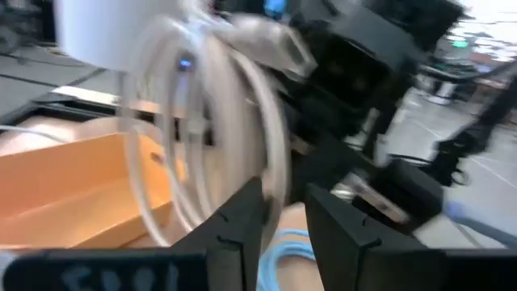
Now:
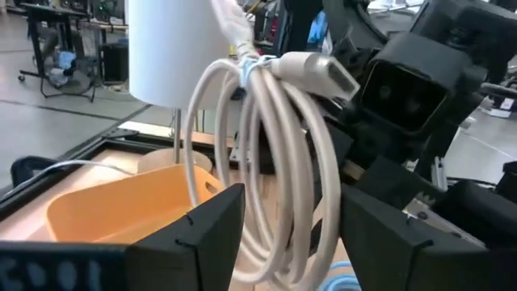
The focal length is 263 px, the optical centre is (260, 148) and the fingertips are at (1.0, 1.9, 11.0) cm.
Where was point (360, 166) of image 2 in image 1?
[305, 141]
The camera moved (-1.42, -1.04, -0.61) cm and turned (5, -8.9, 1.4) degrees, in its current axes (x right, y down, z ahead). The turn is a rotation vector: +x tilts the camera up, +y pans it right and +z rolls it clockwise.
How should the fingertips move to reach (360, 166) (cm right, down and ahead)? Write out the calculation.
In image 1: (305, 141)
Lens distortion: too large to triangulate
Depth by eye ≈ 18.6 cm
Right of the camera = (x - centre x) * depth / focal length = (360 - 260) * 18.6 / 263 = 7.1 cm
Down from the camera = (y - centre y) * depth / focal length = (166 - 148) * 18.6 / 263 = 1.3 cm
Offset = (right, down, depth) - fingertips = (7.1, 1.3, 18.6) - (1.0, 1.9, 11.0) = (6.1, -0.6, 7.6) cm
If I closed now, would that point be between the fingertips? no
